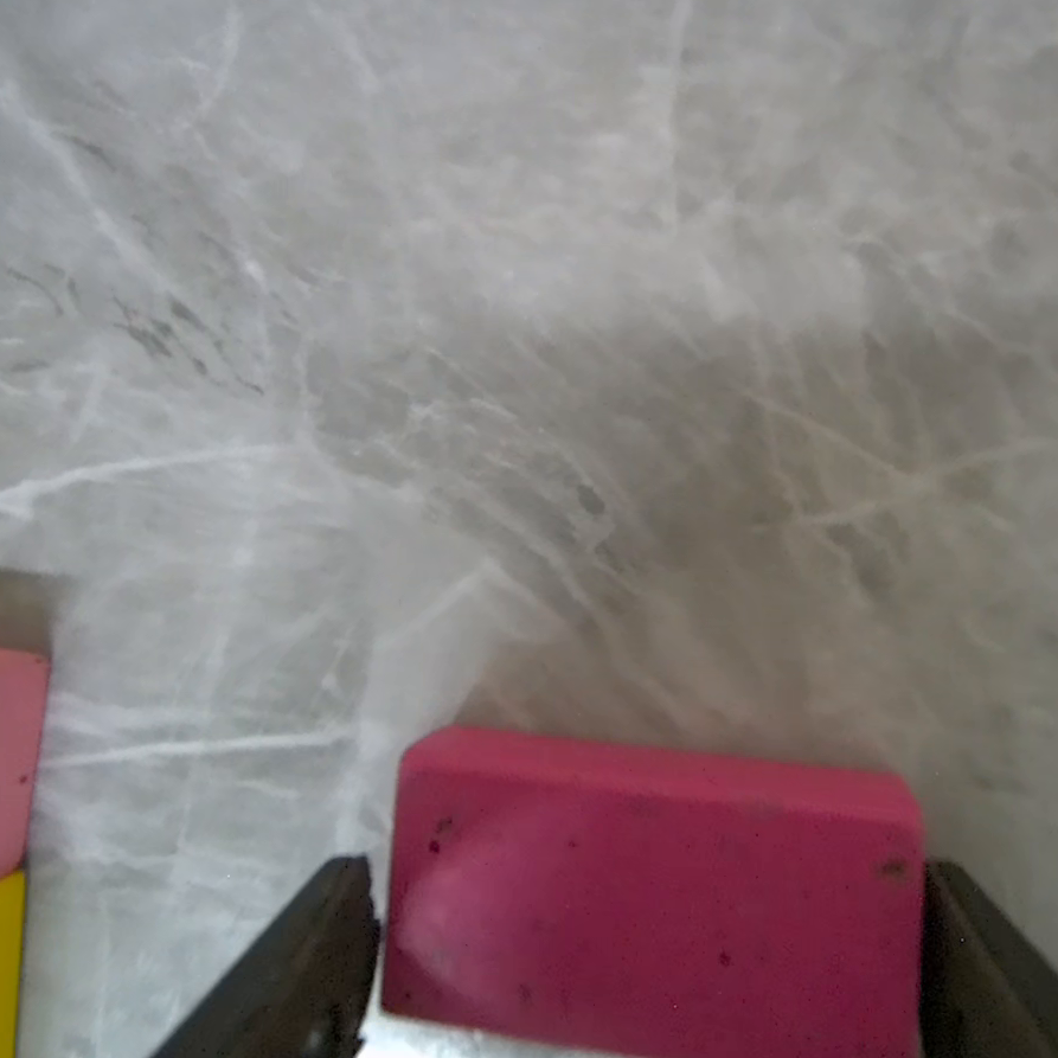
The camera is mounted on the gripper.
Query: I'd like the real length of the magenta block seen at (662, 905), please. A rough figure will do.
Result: The length of the magenta block seen at (662, 905) is about 6 centimeters.
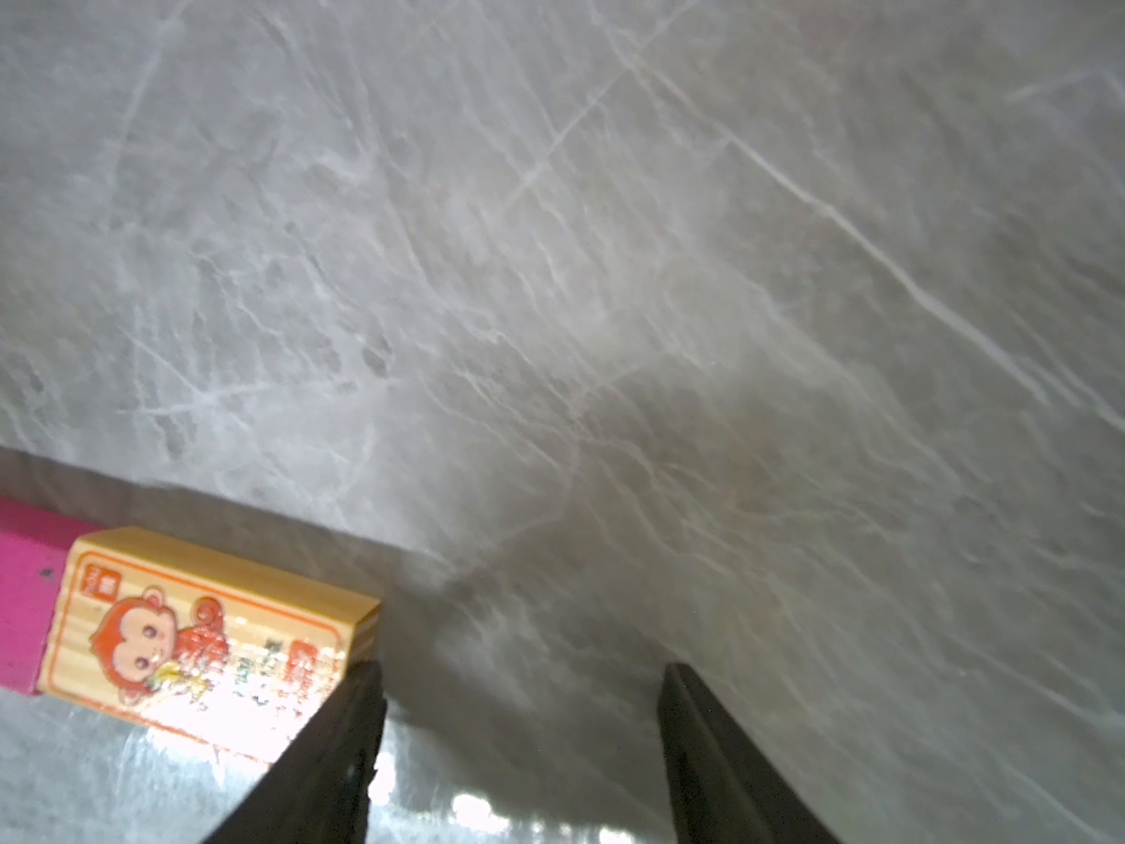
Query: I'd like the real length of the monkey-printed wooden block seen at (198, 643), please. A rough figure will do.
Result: The length of the monkey-printed wooden block seen at (198, 643) is about 6 centimeters.
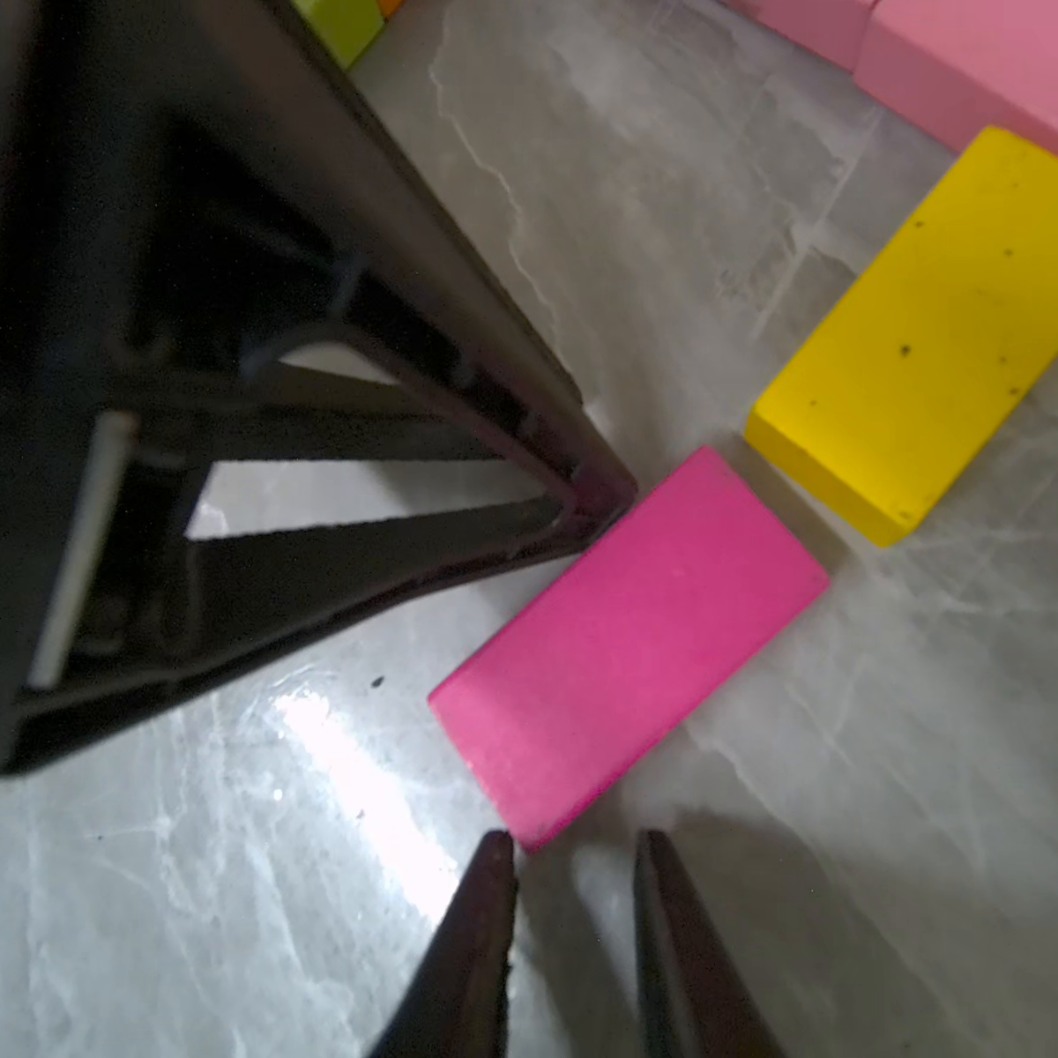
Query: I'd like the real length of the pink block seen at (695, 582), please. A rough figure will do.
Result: The length of the pink block seen at (695, 582) is about 6 centimeters.
